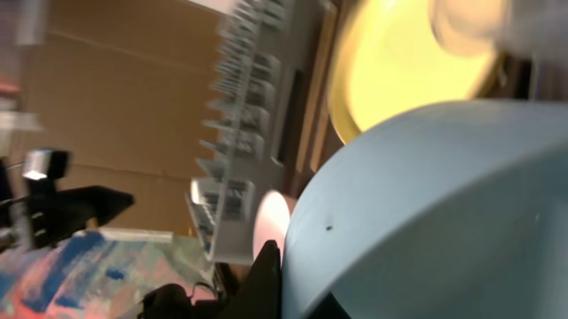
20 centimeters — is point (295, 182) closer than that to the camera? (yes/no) no
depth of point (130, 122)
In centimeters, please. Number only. 93.2
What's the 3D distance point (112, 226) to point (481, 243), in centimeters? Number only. 106.5
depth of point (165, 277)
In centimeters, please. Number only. 101.5
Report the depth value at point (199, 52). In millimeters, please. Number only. 996
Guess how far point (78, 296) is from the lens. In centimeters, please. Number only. 91.8
